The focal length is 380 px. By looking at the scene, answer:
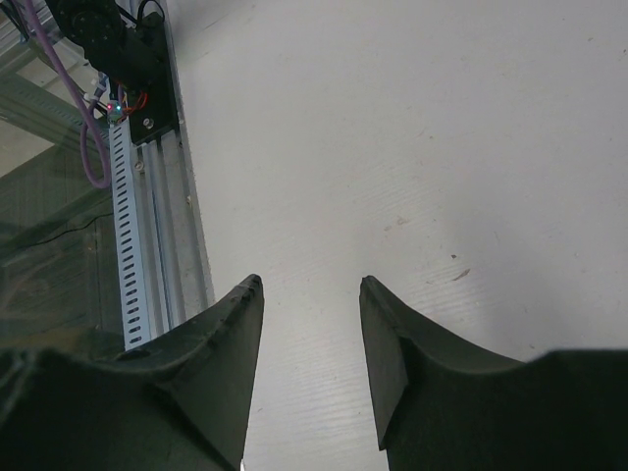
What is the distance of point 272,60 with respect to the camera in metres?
0.44

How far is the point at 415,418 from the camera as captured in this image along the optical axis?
70mm

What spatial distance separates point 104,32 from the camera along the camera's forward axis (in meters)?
0.41

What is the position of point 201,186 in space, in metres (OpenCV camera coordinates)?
(-0.129, -0.058, 0.432)

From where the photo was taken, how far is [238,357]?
0.10m

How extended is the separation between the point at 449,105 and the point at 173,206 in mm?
316

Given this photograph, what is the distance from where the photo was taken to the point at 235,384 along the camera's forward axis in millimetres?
95

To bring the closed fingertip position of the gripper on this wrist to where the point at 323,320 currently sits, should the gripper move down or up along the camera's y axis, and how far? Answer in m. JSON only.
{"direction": "down", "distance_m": 0.056}

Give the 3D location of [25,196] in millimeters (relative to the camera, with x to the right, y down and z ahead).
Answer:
(-866, -124, 1126)

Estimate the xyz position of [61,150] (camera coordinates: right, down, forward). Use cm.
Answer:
(-71.6, -24.7, 106.5)

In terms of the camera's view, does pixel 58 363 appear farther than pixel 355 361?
No

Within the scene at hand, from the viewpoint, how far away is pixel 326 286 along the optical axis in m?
0.35

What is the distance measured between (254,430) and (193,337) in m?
0.30

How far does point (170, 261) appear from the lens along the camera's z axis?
42.6 cm

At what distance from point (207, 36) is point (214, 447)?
0.53 m

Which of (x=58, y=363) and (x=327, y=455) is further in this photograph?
(x=327, y=455)

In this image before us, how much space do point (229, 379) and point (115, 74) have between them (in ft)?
1.64

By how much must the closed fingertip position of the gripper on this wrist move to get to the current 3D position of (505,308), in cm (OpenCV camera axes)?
(14.6, 3.6, 13.9)

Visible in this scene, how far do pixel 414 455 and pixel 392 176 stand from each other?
294 mm

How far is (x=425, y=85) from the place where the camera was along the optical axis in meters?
0.36

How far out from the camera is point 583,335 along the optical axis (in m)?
0.27

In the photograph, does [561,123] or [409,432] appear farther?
[561,123]

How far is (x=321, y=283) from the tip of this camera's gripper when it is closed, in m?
0.20

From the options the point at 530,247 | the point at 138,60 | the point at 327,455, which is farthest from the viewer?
the point at 138,60

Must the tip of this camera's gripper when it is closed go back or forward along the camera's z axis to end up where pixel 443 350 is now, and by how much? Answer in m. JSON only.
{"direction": "back", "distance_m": 0.072}

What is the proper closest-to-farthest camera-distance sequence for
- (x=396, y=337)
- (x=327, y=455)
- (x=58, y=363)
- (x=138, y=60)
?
1. (x=58, y=363)
2. (x=396, y=337)
3. (x=327, y=455)
4. (x=138, y=60)

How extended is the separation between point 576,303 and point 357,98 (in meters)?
0.26
